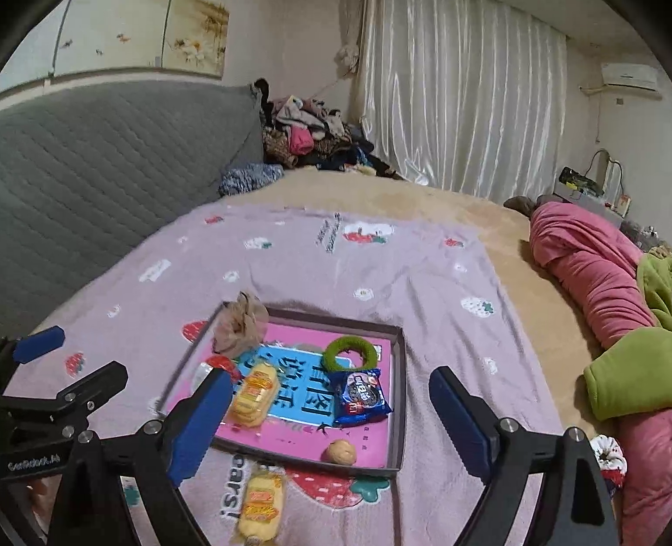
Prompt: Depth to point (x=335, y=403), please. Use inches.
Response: 12.4 in, roughly.

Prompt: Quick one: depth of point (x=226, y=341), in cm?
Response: About 36.3 cm from the camera.

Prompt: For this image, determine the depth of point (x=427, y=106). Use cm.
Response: Roughly 194.5 cm.

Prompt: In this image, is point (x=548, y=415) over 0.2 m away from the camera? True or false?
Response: true

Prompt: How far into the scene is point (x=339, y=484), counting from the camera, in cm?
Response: I'd say 22.5 cm.

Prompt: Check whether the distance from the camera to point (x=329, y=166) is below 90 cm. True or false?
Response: false

